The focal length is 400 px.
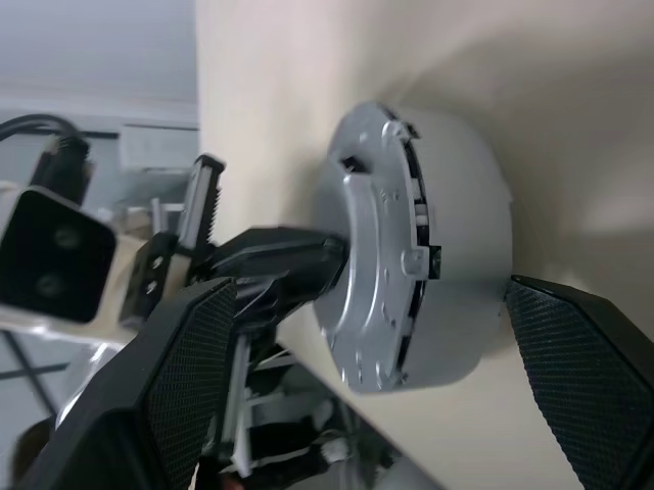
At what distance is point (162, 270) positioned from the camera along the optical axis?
0.149 m

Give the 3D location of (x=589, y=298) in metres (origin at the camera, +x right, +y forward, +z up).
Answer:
(0.051, 0.075, -0.010)

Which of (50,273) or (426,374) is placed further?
(50,273)

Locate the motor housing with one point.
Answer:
(464,194)

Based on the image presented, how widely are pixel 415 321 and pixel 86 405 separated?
65 millimetres

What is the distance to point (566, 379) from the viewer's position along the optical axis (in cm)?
7.5

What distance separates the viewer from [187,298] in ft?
0.261

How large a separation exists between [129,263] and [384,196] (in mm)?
109

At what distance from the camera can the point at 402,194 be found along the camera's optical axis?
9.2 centimetres

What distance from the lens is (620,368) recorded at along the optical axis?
0.205 feet

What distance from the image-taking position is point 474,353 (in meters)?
0.102

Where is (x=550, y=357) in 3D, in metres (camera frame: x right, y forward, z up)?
(0.046, 0.080, -0.022)

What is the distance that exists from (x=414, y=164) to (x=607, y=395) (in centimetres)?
5.7

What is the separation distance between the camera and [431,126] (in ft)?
0.330

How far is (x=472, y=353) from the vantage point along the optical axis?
10.1 centimetres

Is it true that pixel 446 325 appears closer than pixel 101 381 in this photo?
No

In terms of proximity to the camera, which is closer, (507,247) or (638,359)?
(638,359)
